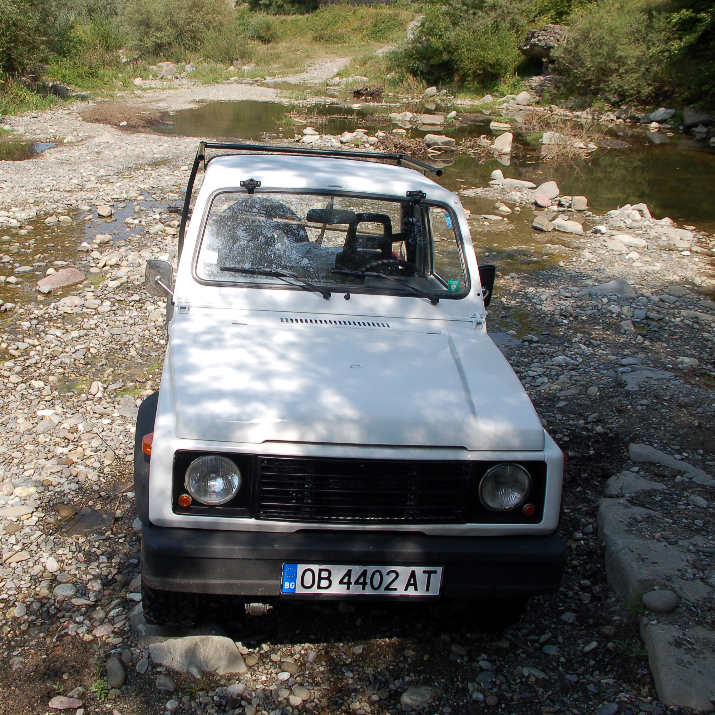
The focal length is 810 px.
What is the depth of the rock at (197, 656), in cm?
321.6
